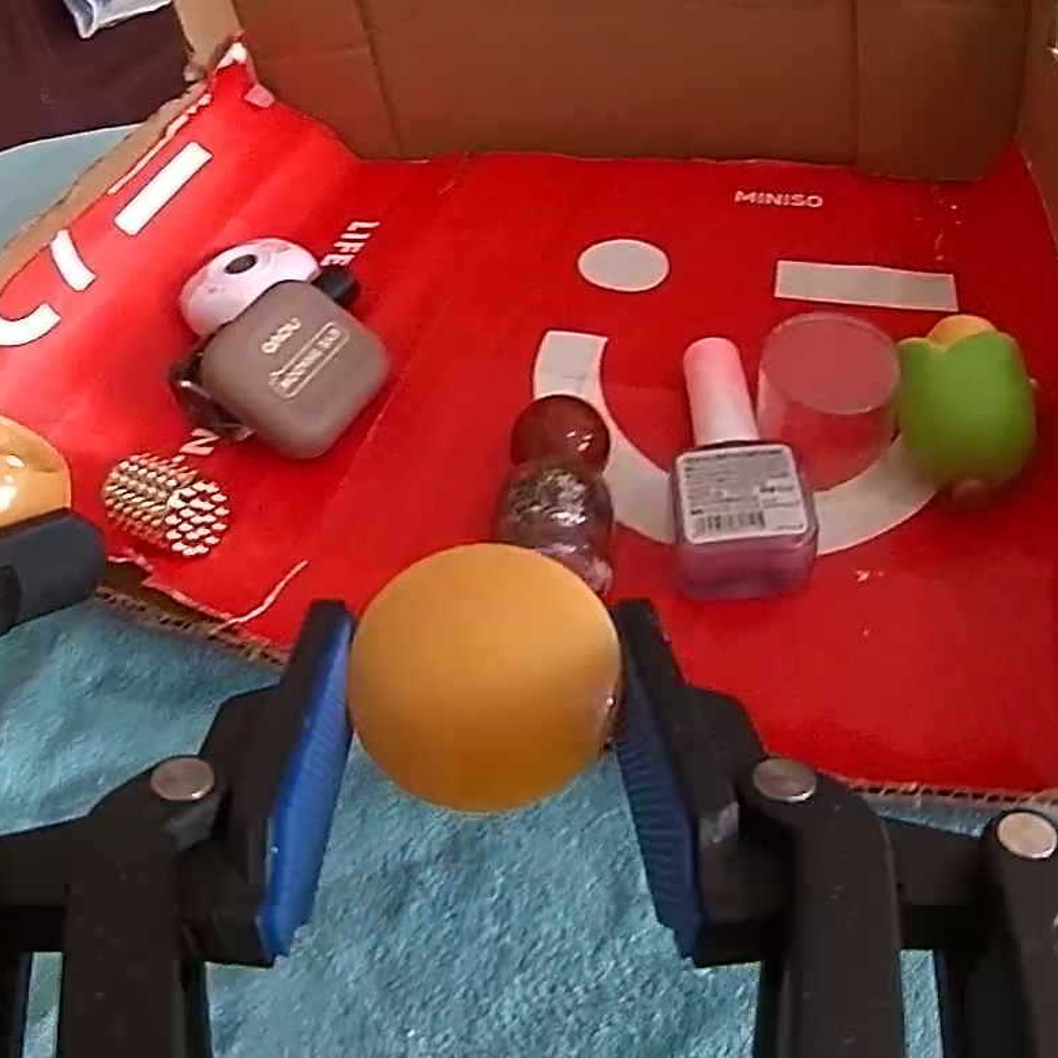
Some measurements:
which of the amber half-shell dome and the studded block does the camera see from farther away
The studded block
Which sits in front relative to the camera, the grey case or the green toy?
The green toy
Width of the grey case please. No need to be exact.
49 millimeters
